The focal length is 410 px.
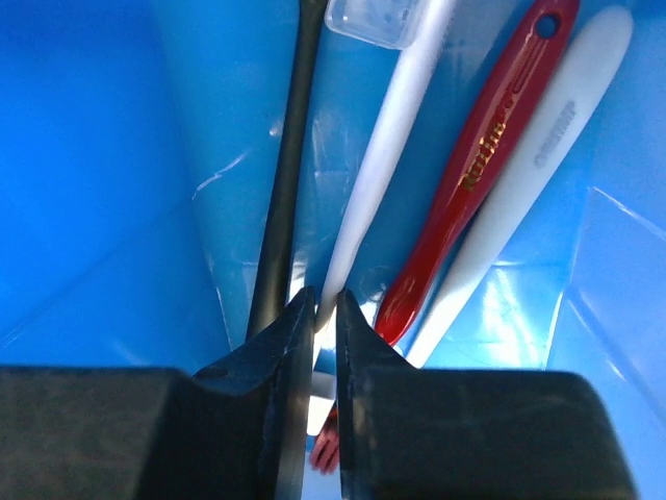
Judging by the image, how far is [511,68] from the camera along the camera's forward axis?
0.10 m

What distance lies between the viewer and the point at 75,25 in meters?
0.09

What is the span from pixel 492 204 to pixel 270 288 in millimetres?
75

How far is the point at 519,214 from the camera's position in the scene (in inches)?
4.82

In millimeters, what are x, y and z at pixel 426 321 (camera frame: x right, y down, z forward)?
(30, 26, 145)

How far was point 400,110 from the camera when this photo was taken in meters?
0.11

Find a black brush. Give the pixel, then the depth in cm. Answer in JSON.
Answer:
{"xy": [292, 136], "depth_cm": 12.1}

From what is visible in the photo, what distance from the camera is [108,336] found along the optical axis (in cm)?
10.5

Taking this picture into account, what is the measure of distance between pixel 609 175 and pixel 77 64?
5.55 inches

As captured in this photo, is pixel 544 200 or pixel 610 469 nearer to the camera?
pixel 610 469

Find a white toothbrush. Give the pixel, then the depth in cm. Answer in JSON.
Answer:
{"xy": [385, 146], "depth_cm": 11.1}

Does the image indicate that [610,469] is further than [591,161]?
No

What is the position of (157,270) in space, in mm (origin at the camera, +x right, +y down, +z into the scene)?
(-54, 7, 121)

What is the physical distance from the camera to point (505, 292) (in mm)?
144

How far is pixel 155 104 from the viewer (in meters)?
0.11

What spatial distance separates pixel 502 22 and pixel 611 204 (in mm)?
61

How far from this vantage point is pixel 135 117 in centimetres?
10.8

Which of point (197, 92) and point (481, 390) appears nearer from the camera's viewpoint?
point (481, 390)

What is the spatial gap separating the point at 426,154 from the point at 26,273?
10.4cm
